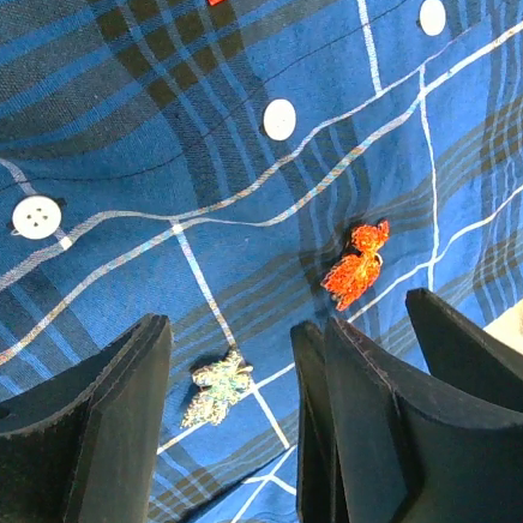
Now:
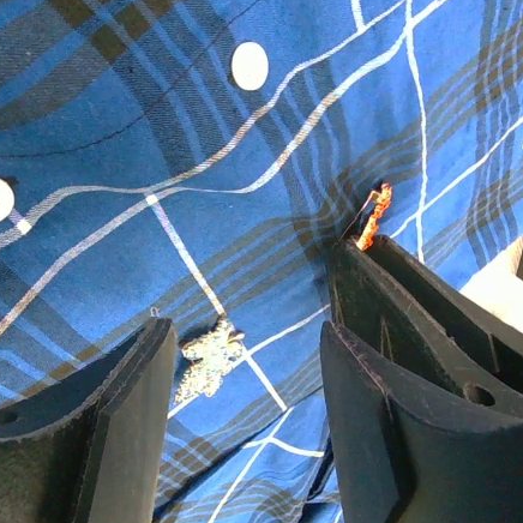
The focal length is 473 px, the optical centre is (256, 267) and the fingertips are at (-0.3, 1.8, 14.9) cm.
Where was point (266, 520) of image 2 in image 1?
out of view
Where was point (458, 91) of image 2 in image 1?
[465, 153]
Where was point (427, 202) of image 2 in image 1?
[439, 253]
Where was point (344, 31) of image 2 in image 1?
[364, 95]
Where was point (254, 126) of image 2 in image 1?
[278, 171]
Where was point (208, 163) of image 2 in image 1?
[232, 199]
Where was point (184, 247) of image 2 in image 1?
[202, 276]
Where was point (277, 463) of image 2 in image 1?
[277, 504]
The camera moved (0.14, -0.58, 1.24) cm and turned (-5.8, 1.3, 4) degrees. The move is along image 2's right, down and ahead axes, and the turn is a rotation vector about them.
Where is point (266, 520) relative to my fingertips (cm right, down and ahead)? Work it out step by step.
Same point in image 1: out of view, so can't triangulate
Depth by eye ≈ 34.3 cm
Right of the camera ≈ 0.8 cm
Down from the camera ≈ 18.5 cm
Offset = (right, down, depth) − fingertips = (0.8, 18.5, 34.3) − (-0.3, 1.8, 14.9) = (1.1, 16.7, 19.4) cm
Would closing now pinch that exact spot? no
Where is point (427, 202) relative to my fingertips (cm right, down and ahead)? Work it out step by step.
Same point in image 1: (439, 253)
Lens distortion: small
Corrected for the turn = (439, 253) rotated by (5.8, -1.3, -4) degrees = (425, 193)
Disparity in y = 193 − 202 = -9 px, too small to triangulate
Depth by eye ≈ 25.1 cm
Right of the camera = (x − centre x) × depth ÷ focal length = (427 − 256) × 25.1 ÷ 473 = 9.1 cm
Down from the camera = (y − centre y) × depth ÷ focal length = (202 − 267) × 25.1 ÷ 473 = -3.4 cm
Offset = (right, down, depth) − fingertips = (9.1, -3.4, 25.1) − (-0.3, 1.8, 14.9) = (9.4, -5.2, 10.2) cm
Would closing now pinch that exact spot? no
